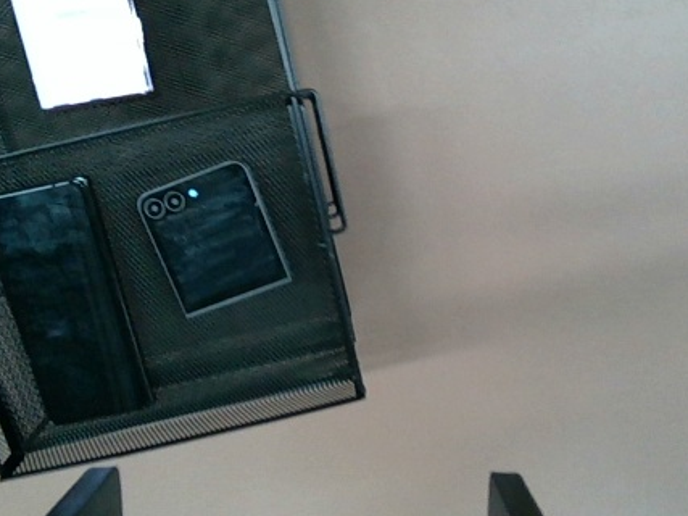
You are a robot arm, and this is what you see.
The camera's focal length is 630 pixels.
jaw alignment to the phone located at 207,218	left by 4 in; up by 2 in
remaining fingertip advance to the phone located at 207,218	13 in
